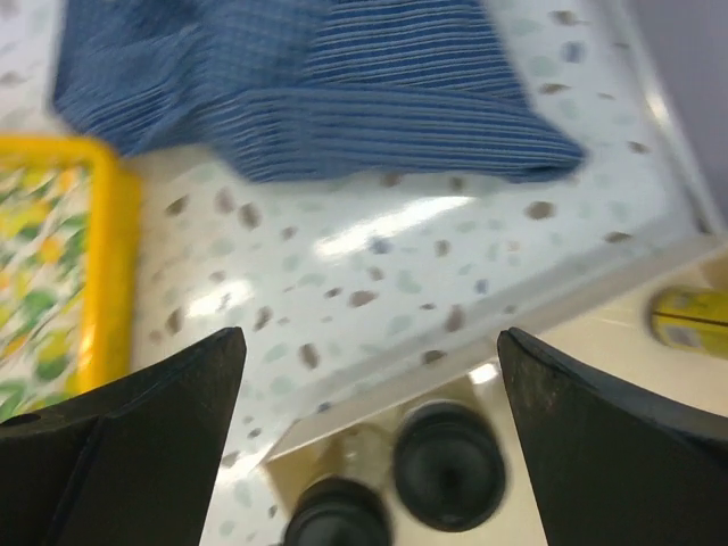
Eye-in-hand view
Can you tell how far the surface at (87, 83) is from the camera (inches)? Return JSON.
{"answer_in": 12.5}

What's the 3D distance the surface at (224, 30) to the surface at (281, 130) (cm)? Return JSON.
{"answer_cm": 7.2}

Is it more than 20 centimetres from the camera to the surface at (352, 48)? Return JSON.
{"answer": true}

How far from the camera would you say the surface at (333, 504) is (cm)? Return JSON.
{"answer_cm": 23.7}

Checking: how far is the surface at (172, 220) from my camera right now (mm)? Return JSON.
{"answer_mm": 359}

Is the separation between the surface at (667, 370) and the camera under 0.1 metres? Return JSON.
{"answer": false}

